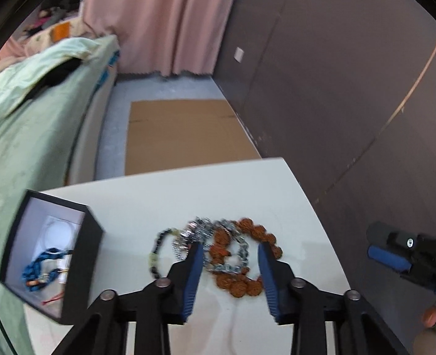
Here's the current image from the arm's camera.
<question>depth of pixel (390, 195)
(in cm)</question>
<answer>Pixel (390, 195) sits about 36.3 cm away.</answer>
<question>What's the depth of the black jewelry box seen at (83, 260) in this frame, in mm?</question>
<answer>Its depth is about 132 mm.</answer>
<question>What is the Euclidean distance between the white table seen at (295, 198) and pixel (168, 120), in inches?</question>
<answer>About 36.2 in.</answer>
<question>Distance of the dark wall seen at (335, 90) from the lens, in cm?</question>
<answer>It's 50.5 cm away.</answer>
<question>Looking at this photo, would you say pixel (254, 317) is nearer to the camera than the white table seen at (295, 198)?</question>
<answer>Yes</answer>
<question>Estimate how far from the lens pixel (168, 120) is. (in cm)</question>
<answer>Around 102.1 cm.</answer>
